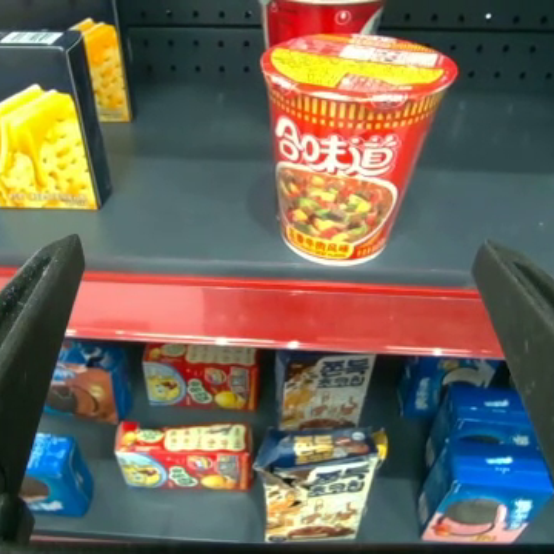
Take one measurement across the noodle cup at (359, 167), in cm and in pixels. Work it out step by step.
Actual span: about 12.1 cm
Edges: (359, 36), (359, 259)
Span in pixels = 259 - 36 = 223 px
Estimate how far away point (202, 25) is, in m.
0.47
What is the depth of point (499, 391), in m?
0.56
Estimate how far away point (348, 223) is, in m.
0.27
